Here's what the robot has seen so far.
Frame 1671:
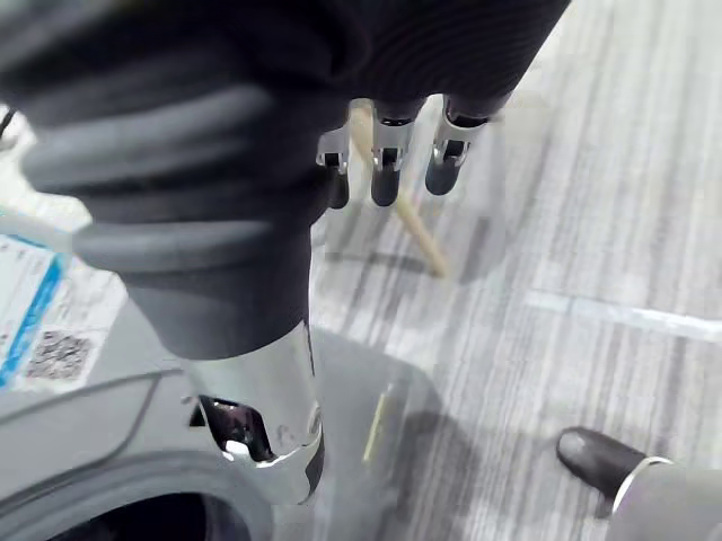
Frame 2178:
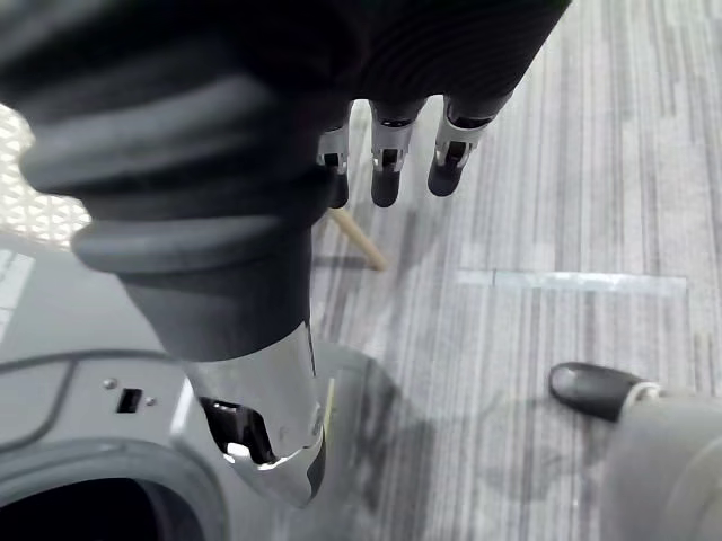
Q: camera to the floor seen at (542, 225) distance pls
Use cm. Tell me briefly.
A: Somewhere near 58.2 cm.
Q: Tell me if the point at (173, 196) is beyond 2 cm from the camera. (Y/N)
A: Y
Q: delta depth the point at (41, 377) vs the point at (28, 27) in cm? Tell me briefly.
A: 16.0 cm.
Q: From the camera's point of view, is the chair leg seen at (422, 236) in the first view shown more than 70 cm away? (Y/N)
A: N
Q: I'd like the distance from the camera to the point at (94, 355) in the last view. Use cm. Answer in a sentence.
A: It's roughly 21.4 cm from the lens.
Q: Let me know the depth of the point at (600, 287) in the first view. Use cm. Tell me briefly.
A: Roughly 52.0 cm.
